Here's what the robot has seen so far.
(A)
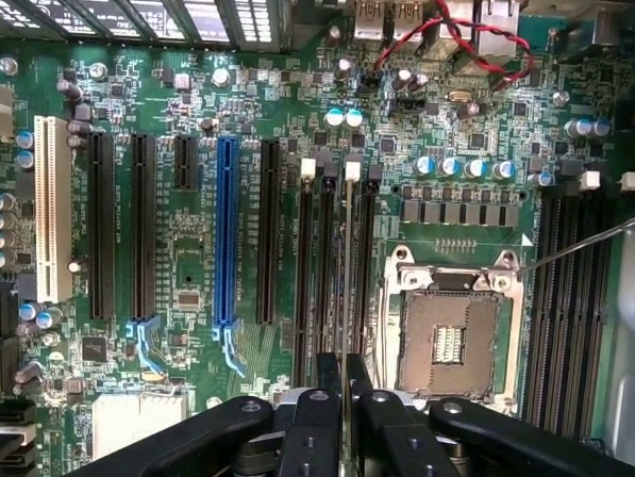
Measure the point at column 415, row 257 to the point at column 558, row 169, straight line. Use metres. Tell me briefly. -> I'd say 0.086 m.
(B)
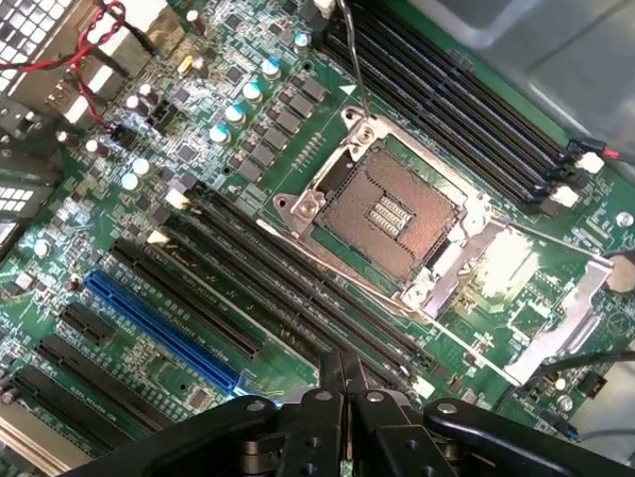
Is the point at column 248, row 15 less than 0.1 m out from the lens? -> no
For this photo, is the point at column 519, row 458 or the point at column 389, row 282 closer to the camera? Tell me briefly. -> the point at column 519, row 458
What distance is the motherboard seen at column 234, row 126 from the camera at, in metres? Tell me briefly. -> 0.213 m.
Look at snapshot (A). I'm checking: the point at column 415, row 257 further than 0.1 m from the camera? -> yes
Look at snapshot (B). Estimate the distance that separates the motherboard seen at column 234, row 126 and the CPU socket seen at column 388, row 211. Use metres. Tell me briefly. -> Around 0.090 m, point to point.
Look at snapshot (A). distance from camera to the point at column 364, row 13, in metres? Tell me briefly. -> About 0.191 m from the camera.
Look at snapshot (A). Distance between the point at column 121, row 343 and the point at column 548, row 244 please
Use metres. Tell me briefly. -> About 0.226 m apart.
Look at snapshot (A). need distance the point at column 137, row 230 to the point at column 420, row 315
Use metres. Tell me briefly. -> Estimated: 0.148 m.
